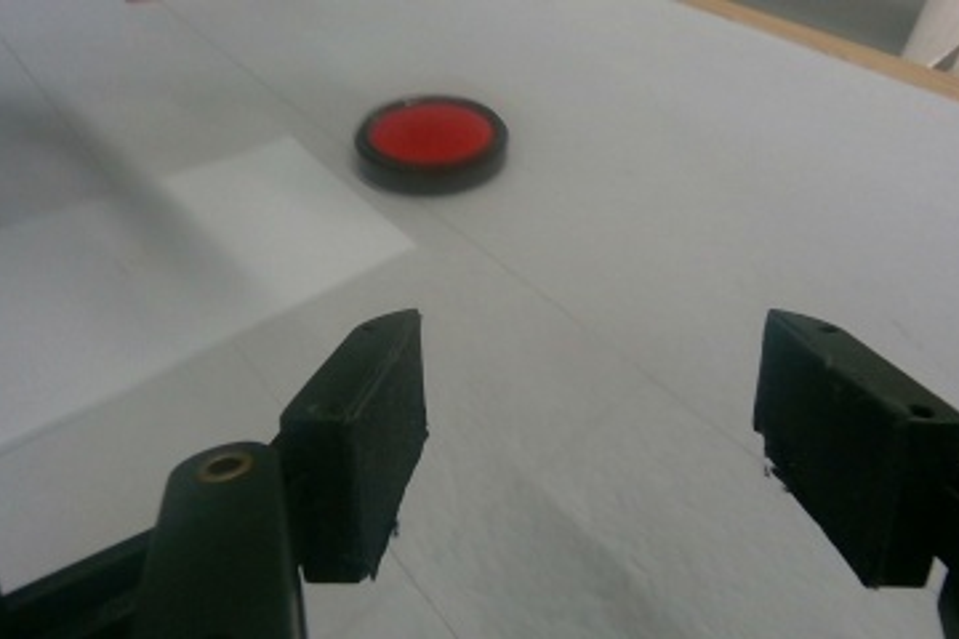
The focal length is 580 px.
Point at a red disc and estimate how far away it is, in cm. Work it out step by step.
Position in the image: (430, 134)
Edges: (368, 133), (494, 133)
Size in pixels = 494 − 368 = 126 px
Real size ≈ 5.6 cm
Distance from the camera = focal length × real size ÷ size in pixels = 580 × 5.6 ÷ 126 = 25.8 cm
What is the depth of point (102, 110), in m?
0.284
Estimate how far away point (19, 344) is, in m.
0.182
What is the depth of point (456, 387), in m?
0.179
